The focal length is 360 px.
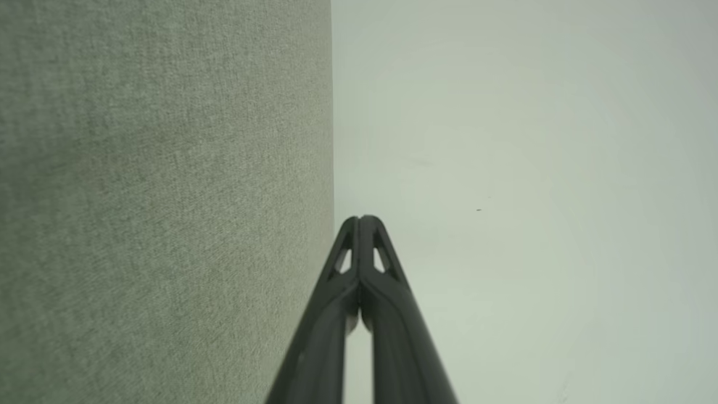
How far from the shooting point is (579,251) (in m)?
0.547

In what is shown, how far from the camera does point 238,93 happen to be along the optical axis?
0.182 metres

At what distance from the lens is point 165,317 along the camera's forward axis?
145mm

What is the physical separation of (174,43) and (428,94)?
0.433m

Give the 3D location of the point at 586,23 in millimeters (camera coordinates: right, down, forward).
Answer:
(289, -228, 439)

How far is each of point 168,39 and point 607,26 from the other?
20.42 inches

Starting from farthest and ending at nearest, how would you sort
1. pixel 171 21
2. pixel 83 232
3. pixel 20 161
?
pixel 171 21
pixel 83 232
pixel 20 161

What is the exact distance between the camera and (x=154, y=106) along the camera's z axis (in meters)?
0.123

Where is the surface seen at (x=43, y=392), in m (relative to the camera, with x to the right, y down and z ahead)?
(-0.092, 0.056, 0.098)

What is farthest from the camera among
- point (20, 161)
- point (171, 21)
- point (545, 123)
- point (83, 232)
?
point (545, 123)

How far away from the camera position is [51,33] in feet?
0.277

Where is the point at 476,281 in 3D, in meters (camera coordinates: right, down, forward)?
(0.196, 0.133, 0.600)

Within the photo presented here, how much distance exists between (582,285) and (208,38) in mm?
619

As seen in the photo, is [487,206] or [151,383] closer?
[151,383]

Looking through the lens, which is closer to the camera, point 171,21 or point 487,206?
point 171,21

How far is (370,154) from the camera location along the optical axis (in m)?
0.562

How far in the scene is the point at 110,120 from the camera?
10.6 cm

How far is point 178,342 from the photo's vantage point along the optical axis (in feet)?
0.507

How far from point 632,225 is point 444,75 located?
1.158ft

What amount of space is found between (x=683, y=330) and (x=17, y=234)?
0.775 meters

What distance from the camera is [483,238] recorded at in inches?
22.55

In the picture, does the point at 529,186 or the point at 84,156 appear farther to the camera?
the point at 529,186

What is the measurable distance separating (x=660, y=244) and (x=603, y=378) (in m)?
0.257
